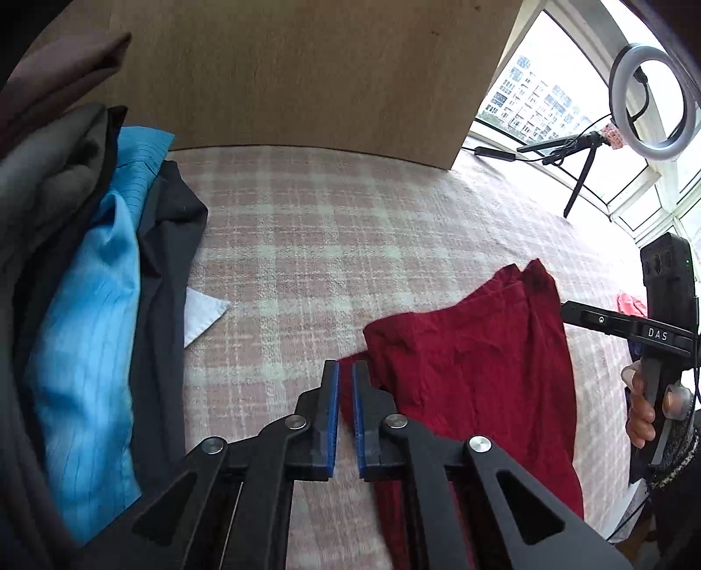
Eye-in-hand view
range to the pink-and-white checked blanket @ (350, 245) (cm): 19.8
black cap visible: No
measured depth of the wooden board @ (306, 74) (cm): 17.2
